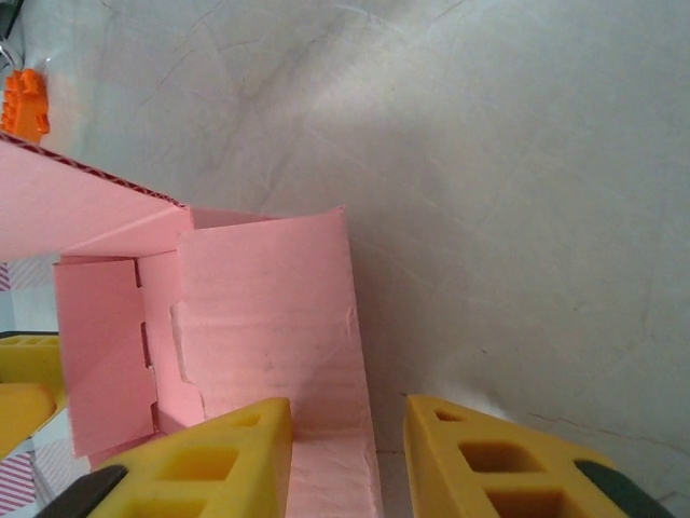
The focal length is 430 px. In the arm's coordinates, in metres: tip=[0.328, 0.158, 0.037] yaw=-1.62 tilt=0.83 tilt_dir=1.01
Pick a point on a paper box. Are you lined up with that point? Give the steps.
Paper box: at (270, 325)
Going straight down, the gripper lands at: (346, 420)
Error right in the image ≈ -0.011 m
Error up in the image ≈ 0.021 m
Image right, in the arm's axes = (cos(yaw), sin(yaw)) = (cos(-1.62), sin(-1.62)) = (-0.049, -0.999)
Image up, in the arm's axes = (-sin(yaw), cos(yaw)) = (0.999, -0.049)
Move = error right · image right + error up · image up = -0.011 · (-0.049, -0.999) + 0.021 · (0.999, -0.049) = (0.022, 0.010) m
New position = tip + move = (0.328, 0.158) + (0.022, 0.010) = (0.350, 0.168) m
Length of the move = √(0.022² + 0.010²) = 0.024 m
Lined up (within 0.02 m)? 0.024 ≥ 0.02, so no
